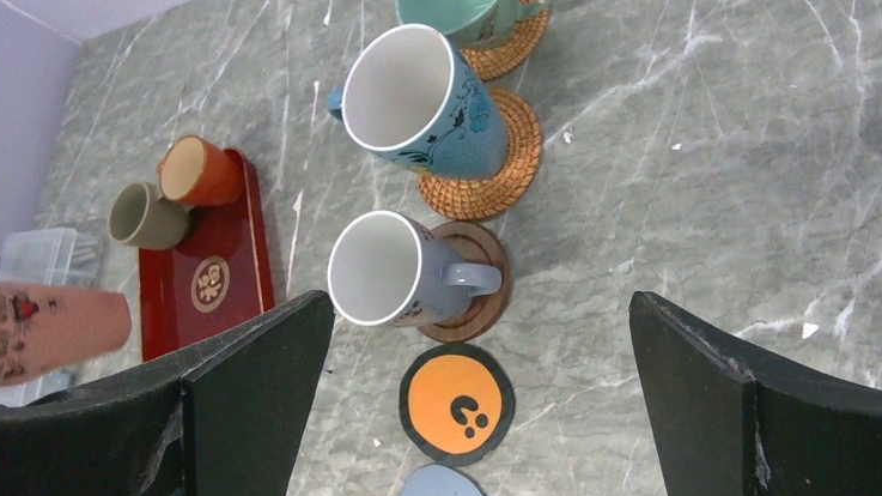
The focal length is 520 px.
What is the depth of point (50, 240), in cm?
58.8
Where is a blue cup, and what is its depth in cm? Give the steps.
Pixel: (414, 108)
Opposite edges: (366, 49), (477, 179)
Size in pixels = √((477 − 366)² + (179 − 49)²) = 171 px
Real size ≈ 11.0 cm
Depth = focal length × real size ÷ size in pixels = 520 × 11.0 ÷ 171 = 33.5 cm
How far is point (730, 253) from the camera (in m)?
0.309
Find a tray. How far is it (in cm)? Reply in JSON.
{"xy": [206, 278], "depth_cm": 51.2}
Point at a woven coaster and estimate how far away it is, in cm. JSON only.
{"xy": [467, 200], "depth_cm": 39.3}
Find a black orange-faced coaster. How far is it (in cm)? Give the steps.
Pixel: (457, 395)
Opposite edges: (416, 359), (496, 446)
Size in pixels = √((496 − 416)² + (446 − 359)²) = 118 px
Real size ≈ 8.6 cm
Depth = focal length × real size ÷ size in pixels = 520 × 8.6 ÷ 118 = 37.9 cm
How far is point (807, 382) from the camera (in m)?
0.079
